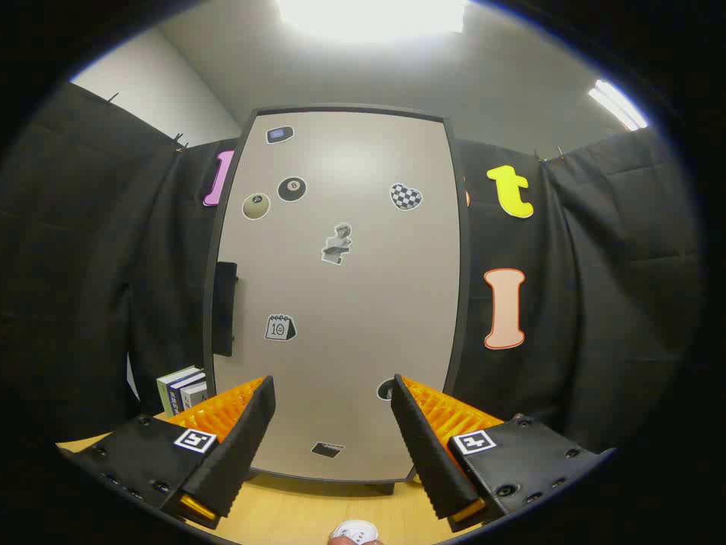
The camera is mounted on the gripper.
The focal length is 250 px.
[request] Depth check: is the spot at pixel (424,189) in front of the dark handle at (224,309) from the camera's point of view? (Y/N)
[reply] N
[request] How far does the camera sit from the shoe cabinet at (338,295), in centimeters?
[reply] Around 32.9 cm.
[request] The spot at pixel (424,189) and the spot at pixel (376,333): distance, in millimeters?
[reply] Straight line: 249 mm.
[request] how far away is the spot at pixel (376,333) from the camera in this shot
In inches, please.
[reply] Its depth is about 12.9 in.
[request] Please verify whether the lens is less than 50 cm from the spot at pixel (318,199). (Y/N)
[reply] Y
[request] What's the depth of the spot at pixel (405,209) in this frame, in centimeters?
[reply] That's 34.2 cm.
